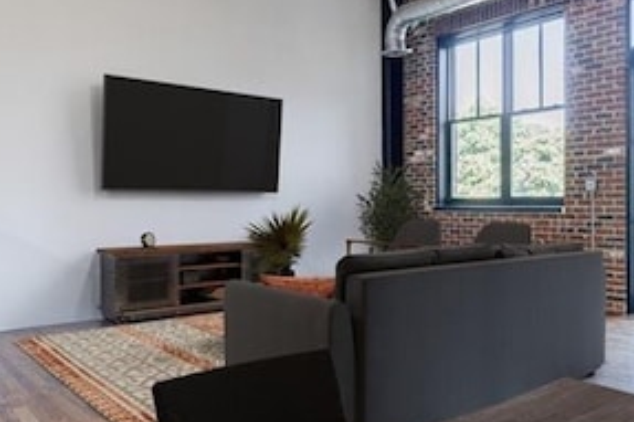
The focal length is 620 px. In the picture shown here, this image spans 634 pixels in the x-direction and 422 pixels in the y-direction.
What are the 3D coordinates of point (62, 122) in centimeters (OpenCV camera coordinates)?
(-202, -73, 558)

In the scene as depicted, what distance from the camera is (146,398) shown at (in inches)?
133

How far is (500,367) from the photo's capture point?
2876 millimetres

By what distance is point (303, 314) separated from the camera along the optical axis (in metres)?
2.60

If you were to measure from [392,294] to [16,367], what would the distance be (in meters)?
2.75

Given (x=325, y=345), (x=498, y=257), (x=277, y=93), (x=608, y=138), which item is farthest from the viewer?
(x=277, y=93)

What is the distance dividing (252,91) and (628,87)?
3.66m

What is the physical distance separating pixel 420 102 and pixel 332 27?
132 centimetres

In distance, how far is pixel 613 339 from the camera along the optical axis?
4271mm

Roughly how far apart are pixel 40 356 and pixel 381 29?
5.10 meters

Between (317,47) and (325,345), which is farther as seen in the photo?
(317,47)

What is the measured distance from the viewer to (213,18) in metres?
6.28

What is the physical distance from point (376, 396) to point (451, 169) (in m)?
4.89

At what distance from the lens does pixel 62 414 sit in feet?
10.7

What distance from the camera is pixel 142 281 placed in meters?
5.58

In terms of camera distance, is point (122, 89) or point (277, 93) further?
point (277, 93)

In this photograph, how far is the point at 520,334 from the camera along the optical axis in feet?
9.75

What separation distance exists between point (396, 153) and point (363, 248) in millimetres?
1223

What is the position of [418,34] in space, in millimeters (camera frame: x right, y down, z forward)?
(1234, -2077, 7195)

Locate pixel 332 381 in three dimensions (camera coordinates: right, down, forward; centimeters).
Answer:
(4, 33, 122)

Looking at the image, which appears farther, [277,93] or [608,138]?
[277,93]

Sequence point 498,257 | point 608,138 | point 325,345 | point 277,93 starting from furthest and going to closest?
1. point 277,93
2. point 608,138
3. point 498,257
4. point 325,345

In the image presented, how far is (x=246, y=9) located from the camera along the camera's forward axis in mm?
6484
